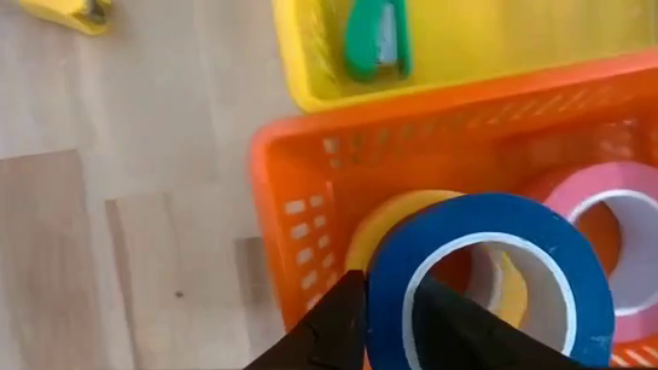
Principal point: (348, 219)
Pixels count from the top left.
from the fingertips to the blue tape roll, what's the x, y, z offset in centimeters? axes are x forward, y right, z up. (-1.5, 2.4, 1.8)
